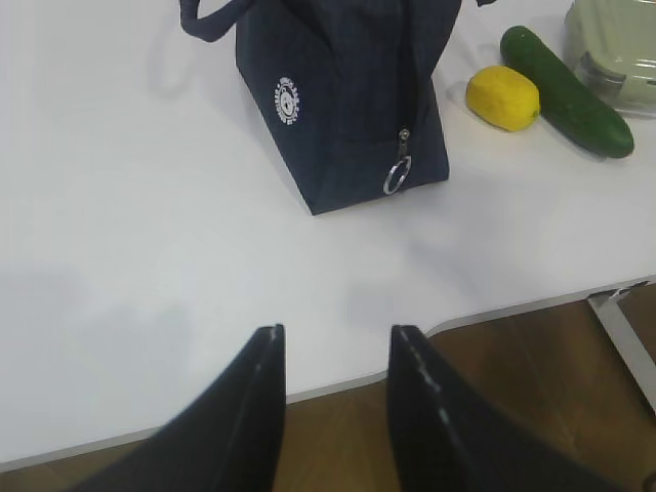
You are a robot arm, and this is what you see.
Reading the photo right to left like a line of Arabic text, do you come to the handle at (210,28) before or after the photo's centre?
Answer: after
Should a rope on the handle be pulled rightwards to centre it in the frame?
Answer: yes
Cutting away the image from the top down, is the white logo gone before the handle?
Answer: no
